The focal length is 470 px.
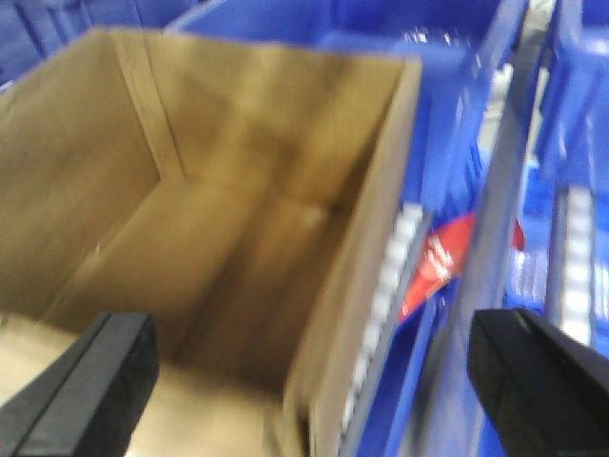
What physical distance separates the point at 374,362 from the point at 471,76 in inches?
9.82

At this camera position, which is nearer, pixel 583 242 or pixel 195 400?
pixel 195 400

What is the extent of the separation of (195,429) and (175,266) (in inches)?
11.49

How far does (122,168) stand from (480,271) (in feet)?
1.25

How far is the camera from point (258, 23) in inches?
25.39

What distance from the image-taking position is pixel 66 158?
433mm

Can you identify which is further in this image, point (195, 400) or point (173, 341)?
point (173, 341)

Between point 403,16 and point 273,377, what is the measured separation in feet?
2.35

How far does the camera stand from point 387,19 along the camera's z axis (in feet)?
2.88

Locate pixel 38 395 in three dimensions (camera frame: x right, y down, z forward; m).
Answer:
(-0.046, 0.032, 0.081)

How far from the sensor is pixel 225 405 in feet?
0.62

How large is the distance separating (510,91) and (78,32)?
620 mm

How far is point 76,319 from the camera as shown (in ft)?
1.44

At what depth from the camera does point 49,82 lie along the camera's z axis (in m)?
0.41

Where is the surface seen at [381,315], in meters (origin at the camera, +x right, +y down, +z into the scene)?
(0.068, 0.092, 0.417)

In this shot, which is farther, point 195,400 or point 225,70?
point 225,70

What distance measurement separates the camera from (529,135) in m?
0.59

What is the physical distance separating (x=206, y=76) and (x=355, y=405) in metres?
0.33

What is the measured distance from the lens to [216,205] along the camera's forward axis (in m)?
0.54

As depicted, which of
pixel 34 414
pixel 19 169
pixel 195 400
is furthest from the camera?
pixel 19 169

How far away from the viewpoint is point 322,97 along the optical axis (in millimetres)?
432

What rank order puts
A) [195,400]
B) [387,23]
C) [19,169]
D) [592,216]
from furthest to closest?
[387,23] > [592,216] > [19,169] > [195,400]

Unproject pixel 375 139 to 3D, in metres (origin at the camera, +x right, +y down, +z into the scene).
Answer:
(0.067, -0.069, 0.442)
